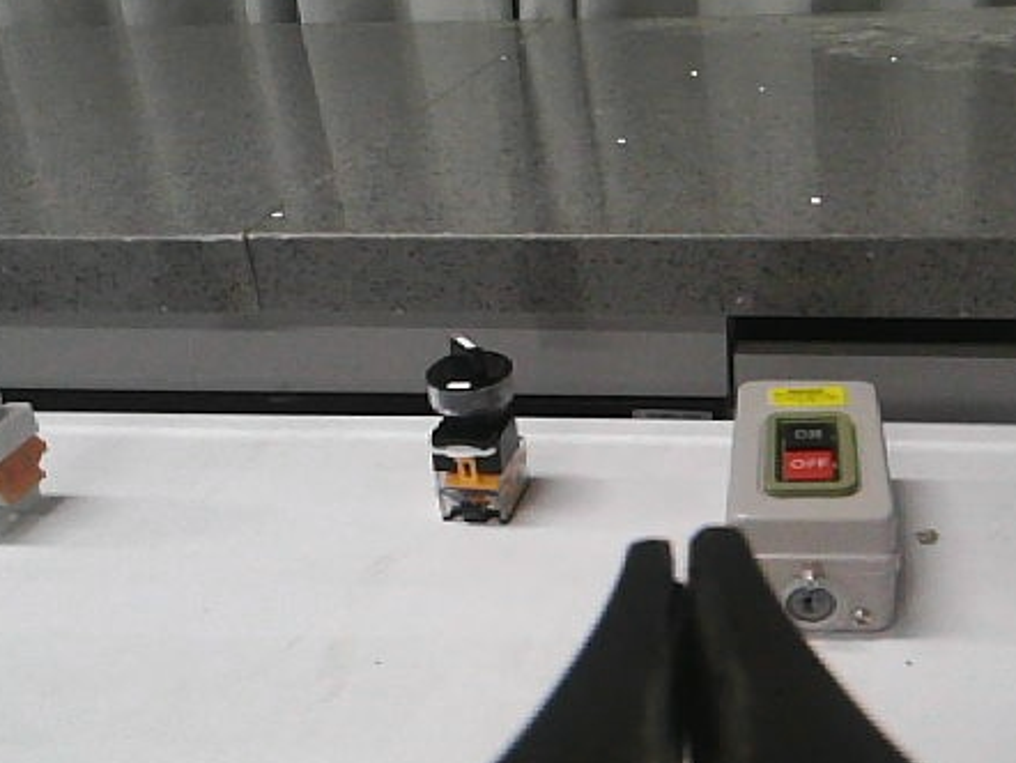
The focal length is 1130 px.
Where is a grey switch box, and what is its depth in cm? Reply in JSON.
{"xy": [812, 504], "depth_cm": 38.5}
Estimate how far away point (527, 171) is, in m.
0.602
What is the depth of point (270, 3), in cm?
110.4
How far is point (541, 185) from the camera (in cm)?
57.9
